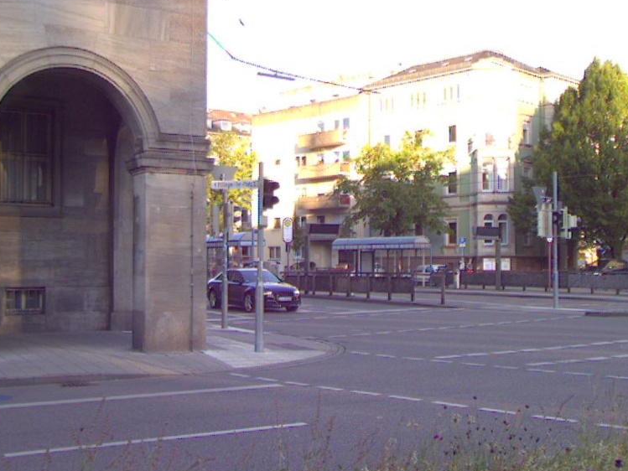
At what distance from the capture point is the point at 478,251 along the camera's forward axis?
62990mm

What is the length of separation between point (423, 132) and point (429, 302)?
4081cm

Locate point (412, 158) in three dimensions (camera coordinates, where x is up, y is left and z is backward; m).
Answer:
(5.72, -7.60, -64.53)

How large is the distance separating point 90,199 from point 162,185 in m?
3.47

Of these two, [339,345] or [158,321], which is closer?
[158,321]

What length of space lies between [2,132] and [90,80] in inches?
132

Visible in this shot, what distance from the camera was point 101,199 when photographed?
1772 centimetres

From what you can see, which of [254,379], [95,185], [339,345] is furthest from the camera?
[95,185]

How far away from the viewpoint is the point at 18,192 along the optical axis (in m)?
17.0

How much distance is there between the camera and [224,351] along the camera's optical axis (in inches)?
575

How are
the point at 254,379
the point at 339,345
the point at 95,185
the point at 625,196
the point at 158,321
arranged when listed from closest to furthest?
the point at 254,379 → the point at 158,321 → the point at 339,345 → the point at 95,185 → the point at 625,196

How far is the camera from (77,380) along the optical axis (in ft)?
37.4

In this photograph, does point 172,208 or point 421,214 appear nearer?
point 172,208

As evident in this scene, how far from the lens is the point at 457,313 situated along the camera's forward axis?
944 inches

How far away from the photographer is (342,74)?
76880 mm

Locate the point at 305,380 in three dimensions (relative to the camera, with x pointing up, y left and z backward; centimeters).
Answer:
(-192, 12, -1140)

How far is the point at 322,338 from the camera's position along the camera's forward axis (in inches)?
700

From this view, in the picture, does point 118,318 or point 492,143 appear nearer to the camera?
point 118,318

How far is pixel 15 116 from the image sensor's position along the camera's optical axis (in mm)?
17077

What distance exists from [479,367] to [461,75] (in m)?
55.2

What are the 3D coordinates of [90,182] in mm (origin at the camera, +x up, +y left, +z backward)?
(1095, 4842, -17660)

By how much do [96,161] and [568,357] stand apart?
10.3 m

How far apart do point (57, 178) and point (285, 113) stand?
62929mm
